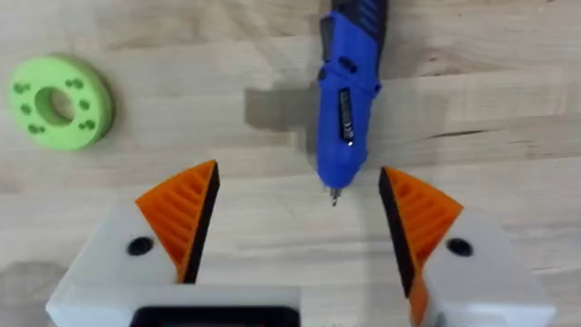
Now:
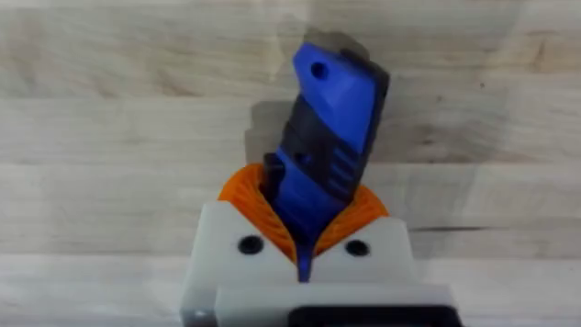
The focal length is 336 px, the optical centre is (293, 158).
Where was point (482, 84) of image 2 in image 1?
[459, 15]
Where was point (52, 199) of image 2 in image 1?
[179, 124]
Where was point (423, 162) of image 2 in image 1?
[431, 75]
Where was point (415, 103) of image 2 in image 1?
[420, 31]
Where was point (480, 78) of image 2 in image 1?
[458, 10]
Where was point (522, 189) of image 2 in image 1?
[503, 94]
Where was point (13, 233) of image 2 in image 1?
[144, 158]
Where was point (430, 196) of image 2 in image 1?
[439, 104]
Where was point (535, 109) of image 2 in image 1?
[497, 30]
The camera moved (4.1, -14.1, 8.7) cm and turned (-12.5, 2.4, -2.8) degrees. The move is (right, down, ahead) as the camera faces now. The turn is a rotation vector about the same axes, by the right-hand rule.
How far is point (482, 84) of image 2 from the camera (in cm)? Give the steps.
Match in image 1: (459, 15)
Lens distortion: small
Without the rotation = (459, 15) rotated by (12.5, -2.4, 2.8) degrees = (471, -68)
Disparity in y = -68 − 84 = -152 px
Pixels from centre = -68 − 158 = -226 px
Depth = (focal length × move down − pixels from centre × move ahead) ÷ disparity = (336 × (-14.1) − (-226) × 8.7) ÷ (-152) = (-4737.6 − (-1966.2)) ÷ (-152) = -2771.4 ÷ (-152) = 18.2 cm
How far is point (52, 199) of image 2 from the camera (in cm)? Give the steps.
Match in image 1: (179, 124)
Lens distortion: small
Without the rotation = (179, 124) rotated by (12.5, -2.4, 2.8) degrees = (161, 39)
Disparity in y = 39 − 199 = -160 px
Pixels from centre = 39 − 158 = -119 px
Depth = (focal length × move down − pixels from centre × move ahead) ÷ disparity = (336 × (-14.1) − (-119) × 8.7) ÷ (-160) = (-4737.6 − (-1035.3)) ÷ (-160) = -3702.3 ÷ (-160) = 23.1 cm
